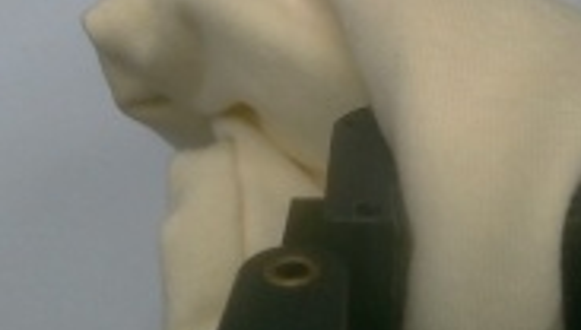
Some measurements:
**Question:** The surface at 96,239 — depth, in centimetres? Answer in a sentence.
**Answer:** It's about 27.1 cm away.

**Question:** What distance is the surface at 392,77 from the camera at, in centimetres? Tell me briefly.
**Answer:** Around 9.3 cm.

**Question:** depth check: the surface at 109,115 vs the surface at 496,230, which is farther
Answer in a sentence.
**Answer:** The more distant is the surface at 109,115.

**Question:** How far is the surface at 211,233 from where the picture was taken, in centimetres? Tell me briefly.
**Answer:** Roughly 14.0 cm from the viewpoint.

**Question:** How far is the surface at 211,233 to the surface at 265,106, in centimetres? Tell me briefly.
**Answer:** Estimated: 2.8 cm.

